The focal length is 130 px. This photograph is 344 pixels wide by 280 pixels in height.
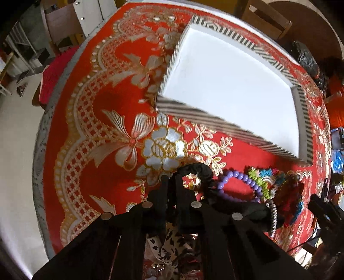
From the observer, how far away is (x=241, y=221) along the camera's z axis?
0.06 meters

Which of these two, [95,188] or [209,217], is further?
[95,188]

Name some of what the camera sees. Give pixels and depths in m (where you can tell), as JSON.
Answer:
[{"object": "black fabric scrunchie", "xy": [202, 170], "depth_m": 0.142}, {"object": "leopard-print scrunchie", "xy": [169, 243], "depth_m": 0.093}, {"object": "purple bead bracelet", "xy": [243, 177]}]

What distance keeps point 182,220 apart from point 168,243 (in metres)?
0.05

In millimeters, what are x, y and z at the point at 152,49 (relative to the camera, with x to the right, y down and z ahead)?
(-32, -156, 174)

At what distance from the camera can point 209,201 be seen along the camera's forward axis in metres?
0.14

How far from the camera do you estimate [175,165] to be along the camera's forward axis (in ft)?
0.49

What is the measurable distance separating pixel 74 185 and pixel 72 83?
0.15m

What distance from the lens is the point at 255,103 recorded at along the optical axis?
0.609 feet

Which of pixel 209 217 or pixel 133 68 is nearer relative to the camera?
pixel 209 217

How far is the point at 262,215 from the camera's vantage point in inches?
4.43

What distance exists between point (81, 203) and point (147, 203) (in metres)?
0.11

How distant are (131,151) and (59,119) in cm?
11.9

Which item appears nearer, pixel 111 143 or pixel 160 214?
pixel 160 214

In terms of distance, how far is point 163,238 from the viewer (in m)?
0.10

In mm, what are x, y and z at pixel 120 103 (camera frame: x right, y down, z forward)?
(-64, -51, 150)

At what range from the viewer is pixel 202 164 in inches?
5.65

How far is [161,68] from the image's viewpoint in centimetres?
16.9
